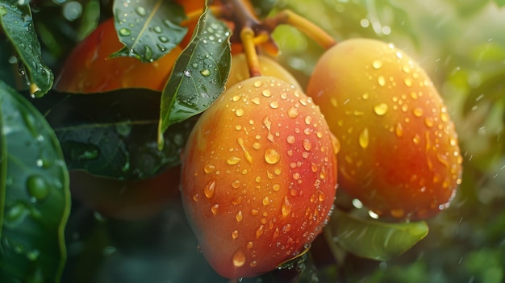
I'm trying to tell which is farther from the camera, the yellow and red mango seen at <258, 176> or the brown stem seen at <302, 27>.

The brown stem.

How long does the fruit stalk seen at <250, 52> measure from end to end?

29 millimeters.

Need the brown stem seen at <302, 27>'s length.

47 millimeters.

